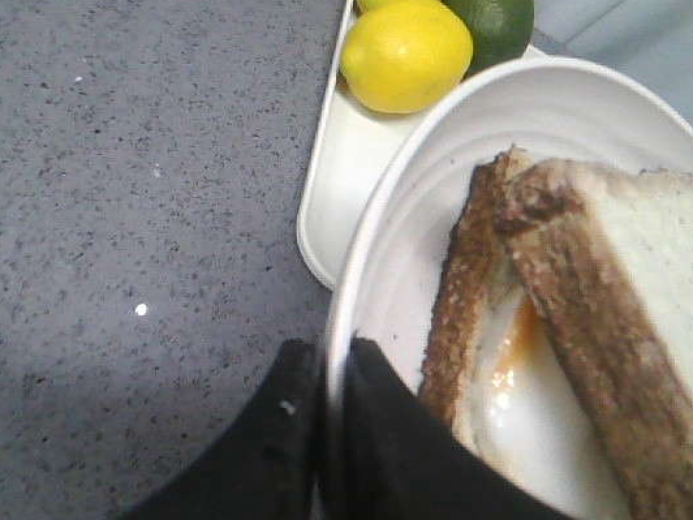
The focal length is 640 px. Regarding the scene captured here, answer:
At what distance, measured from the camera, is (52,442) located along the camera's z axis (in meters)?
0.233

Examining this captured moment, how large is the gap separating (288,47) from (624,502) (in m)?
0.305

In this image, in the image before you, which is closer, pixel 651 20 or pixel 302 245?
pixel 302 245

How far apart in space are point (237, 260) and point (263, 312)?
2.8cm

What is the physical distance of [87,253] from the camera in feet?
0.879

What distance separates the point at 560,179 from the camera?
150 millimetres

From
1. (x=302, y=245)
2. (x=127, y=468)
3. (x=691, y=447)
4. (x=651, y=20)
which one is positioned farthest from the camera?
(x=651, y=20)

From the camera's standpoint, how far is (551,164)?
15.3 cm

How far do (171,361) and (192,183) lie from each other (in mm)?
90

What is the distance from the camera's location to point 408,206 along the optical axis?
0.167m

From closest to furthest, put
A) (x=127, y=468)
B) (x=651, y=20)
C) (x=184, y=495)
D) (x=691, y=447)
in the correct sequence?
1. (x=184, y=495)
2. (x=691, y=447)
3. (x=127, y=468)
4. (x=651, y=20)

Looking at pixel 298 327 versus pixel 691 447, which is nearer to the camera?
pixel 691 447

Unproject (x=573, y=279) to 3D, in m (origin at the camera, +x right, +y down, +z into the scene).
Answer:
(0.052, 0.004, 0.149)

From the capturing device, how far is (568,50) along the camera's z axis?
563 millimetres

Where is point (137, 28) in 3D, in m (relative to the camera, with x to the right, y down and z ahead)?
(-0.110, -0.122, 0.329)

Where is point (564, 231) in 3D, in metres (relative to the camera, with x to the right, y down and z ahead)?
(0.050, -0.007, 0.150)

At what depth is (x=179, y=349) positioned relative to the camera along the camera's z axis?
10.63 inches

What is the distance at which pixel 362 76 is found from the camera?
1.159 ft

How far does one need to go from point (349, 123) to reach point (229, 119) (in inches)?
3.00

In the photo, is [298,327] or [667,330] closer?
[667,330]

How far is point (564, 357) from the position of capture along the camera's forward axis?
15.3 centimetres

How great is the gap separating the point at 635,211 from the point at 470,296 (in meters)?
0.044
